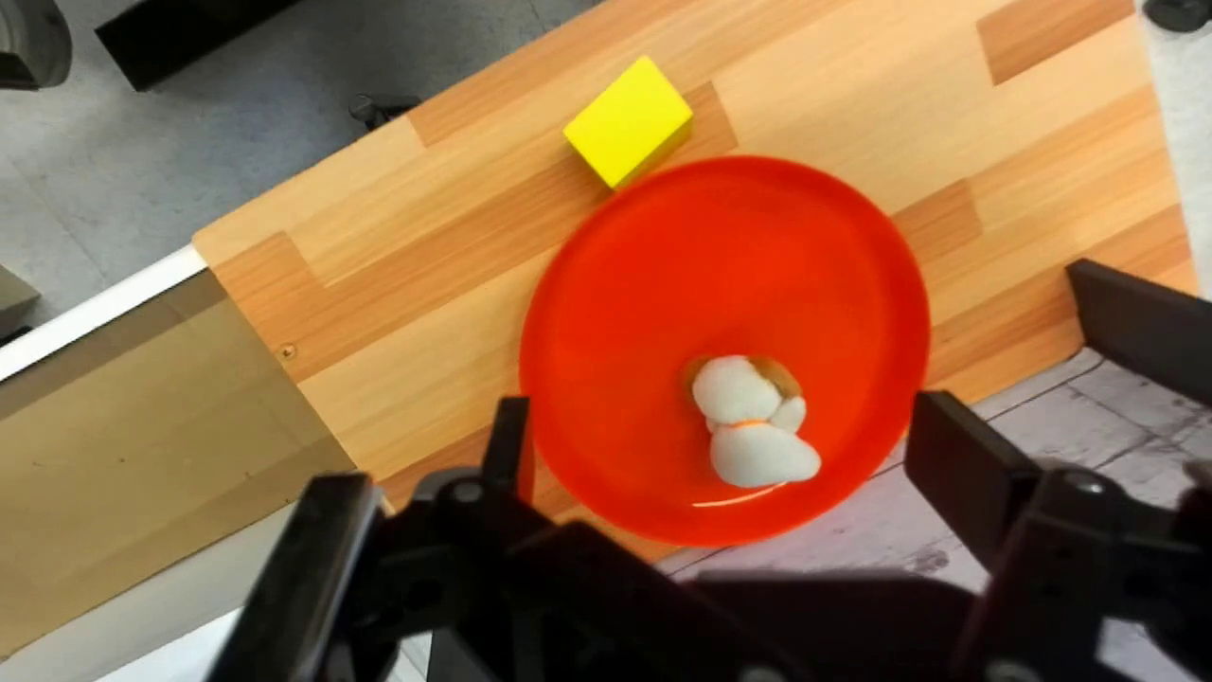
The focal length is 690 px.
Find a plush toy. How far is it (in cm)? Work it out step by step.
Location: (746, 396)
Opposite edges: (736, 355), (770, 484)
Size in pixels = √((770 - 736)² + (484 - 355)²) = 133 px
Real size ≈ 5.7 cm
Distance = focal length · real size / size in pixels = 690 · 5.7 / 133 = 29.6 cm
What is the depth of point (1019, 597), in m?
0.085
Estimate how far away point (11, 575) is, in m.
0.407
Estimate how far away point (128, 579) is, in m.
0.419
